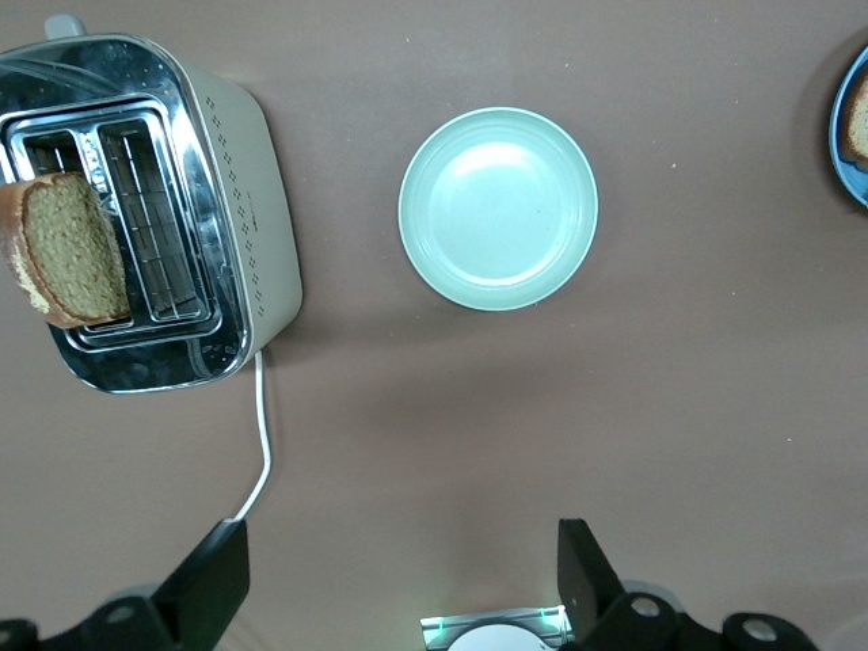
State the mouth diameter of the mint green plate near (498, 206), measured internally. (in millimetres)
187 mm

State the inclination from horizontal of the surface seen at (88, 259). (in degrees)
77 deg

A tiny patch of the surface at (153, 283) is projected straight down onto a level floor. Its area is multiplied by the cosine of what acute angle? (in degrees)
51 deg

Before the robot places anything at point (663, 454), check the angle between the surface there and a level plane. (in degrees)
0 deg

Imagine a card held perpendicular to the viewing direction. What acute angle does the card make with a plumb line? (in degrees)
76 deg

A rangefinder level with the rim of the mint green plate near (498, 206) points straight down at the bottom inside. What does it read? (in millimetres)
17 mm

